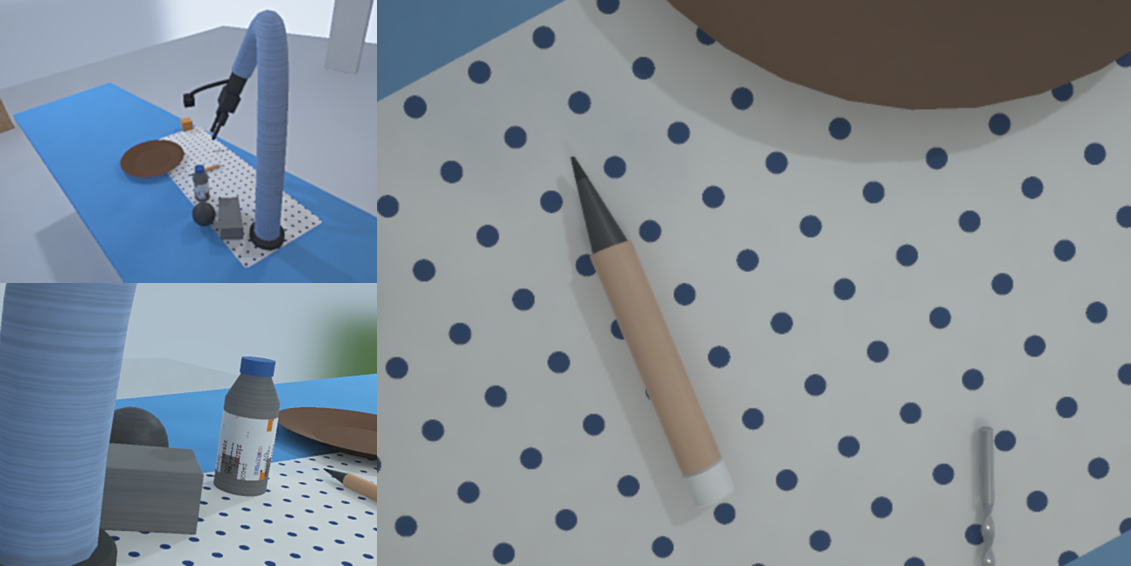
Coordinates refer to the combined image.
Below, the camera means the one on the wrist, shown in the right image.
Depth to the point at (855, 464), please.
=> 24.7 cm.
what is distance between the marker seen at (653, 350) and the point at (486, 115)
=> 10.1 cm.
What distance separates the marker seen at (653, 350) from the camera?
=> 23.3 cm.
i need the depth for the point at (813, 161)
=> 24.2 cm.
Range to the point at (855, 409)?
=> 24.6 cm.
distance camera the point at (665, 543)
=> 25.2 cm.
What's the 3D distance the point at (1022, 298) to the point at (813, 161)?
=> 8.9 cm.
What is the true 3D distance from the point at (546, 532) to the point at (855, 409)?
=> 11.9 cm.
